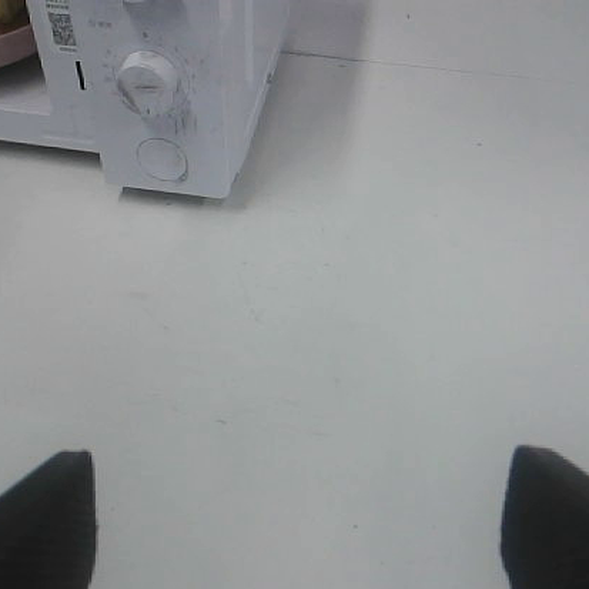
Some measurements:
**How far forward must the end effector still travel before its fingertips draw level with the round button @ (x=163, y=160)? Reply in plain English.**
Roughly 16.1 inches.

**How far apart sideways are the gripper tips and the microwave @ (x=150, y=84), and in what direction? Reply in plain English.**
3.3 inches left.

**The round button @ (x=163, y=160) is on the left or the right of the end effector? Reply in plain English.**
The answer is left.

**how much further forward from the jaw tips to the microwave
Reply in plain English.**
Approximately 14.2 inches.

